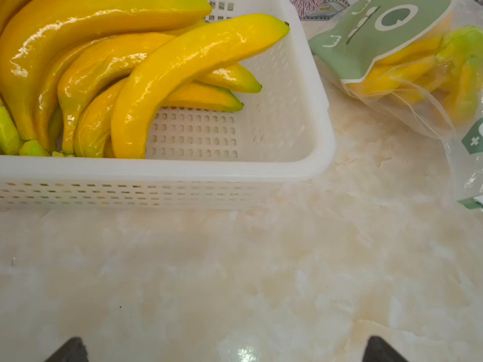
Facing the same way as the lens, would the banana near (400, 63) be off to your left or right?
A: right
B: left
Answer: A
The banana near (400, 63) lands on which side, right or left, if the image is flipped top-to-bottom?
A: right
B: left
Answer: A
